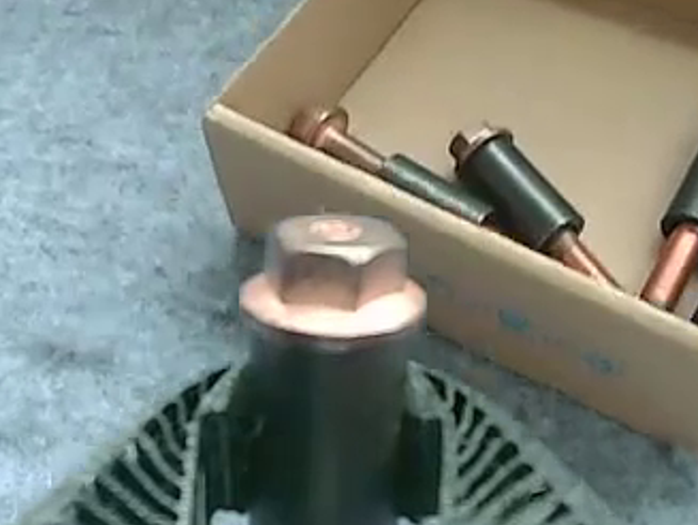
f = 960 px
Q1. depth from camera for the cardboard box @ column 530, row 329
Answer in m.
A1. About 0.232 m.

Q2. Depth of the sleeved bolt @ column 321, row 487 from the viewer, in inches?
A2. Close to 4.1 in.

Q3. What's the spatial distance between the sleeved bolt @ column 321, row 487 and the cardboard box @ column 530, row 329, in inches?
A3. approx 5.4 in

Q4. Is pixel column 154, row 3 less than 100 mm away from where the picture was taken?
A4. no

